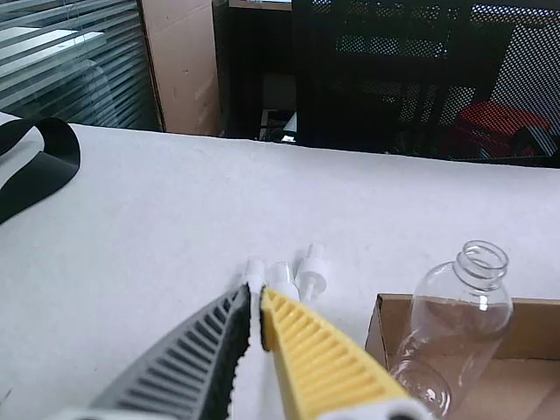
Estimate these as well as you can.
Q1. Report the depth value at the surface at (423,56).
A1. Roughly 63.2 centimeters.

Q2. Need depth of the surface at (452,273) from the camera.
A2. It's 18.7 centimeters away.

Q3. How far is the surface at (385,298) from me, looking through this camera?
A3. The camera is 22.5 centimeters from the surface at (385,298).

